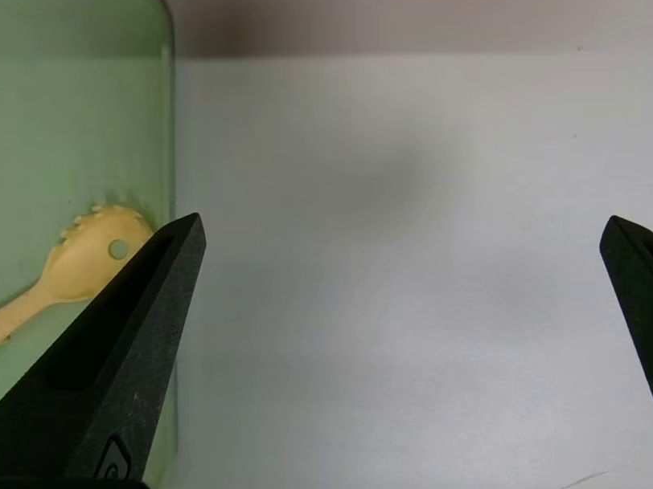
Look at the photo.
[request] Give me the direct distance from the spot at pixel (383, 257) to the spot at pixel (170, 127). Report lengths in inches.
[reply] 4.8
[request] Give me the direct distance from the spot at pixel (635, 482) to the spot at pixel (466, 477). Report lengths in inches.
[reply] 3.2
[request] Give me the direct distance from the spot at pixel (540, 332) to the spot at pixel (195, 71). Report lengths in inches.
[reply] 8.3
